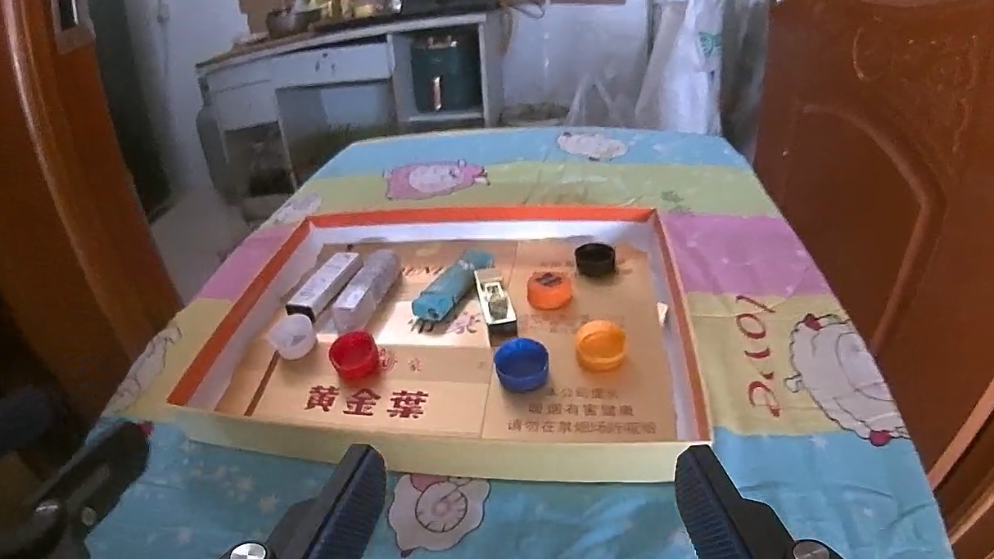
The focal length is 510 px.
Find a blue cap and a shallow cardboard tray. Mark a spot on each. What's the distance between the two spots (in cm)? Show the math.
Blue cap: pixel (522, 364), depth ≈ 28.2 cm
Shallow cardboard tray: pixel (687, 332), depth ≈ 26.9 cm
Offset in the image plane ≈ 9.2 cm
Depth offset = 28.2 − 26.9 = 1.3 cm
Straight-line distance = √(offset in the image plane² + depth offset²) = √(9.2² + 1.3²) = 9.3 cm
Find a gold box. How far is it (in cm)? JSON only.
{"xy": [495, 306], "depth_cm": 30.7}
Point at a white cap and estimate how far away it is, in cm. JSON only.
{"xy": [291, 338], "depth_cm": 30.1}
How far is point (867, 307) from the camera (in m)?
0.646
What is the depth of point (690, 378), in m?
0.254
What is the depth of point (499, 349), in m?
0.285
